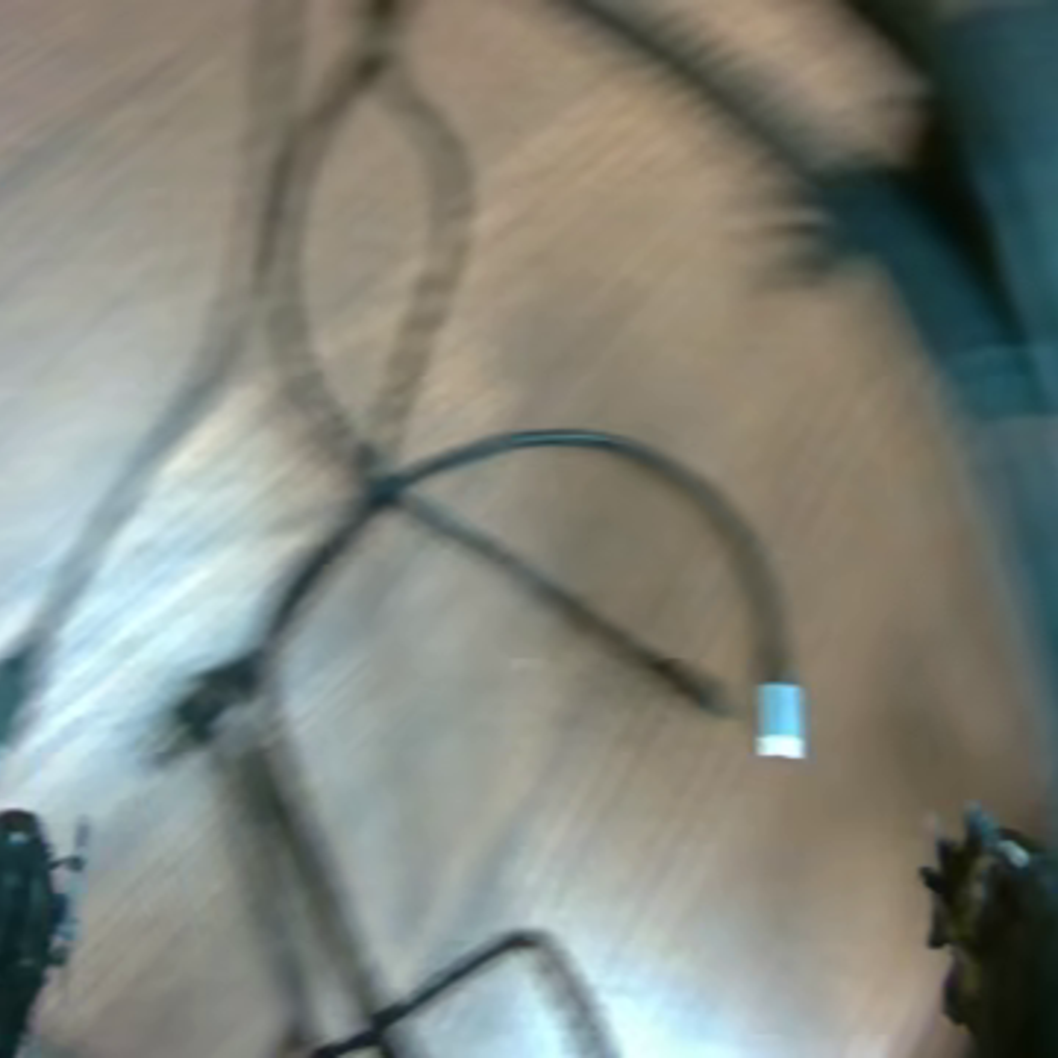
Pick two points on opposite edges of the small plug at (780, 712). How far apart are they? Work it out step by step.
Actual size ~ 2.8 cm
Edge pixels: (780, 683), (780, 756)
Size in pixels = 756 - 683 = 73 px
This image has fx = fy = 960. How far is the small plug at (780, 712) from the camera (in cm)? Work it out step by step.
Depth = focal length * actual size / size in pixels = 960 * 2.8 / 73 = 36.8 cm
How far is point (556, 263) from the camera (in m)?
0.40
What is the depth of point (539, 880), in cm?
33.2
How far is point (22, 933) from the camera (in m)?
0.09
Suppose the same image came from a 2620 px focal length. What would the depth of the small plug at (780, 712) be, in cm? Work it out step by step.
Depth = focal length * actual size / size in pixels = 2620 * 2.8 / 73 = 100.5 cm
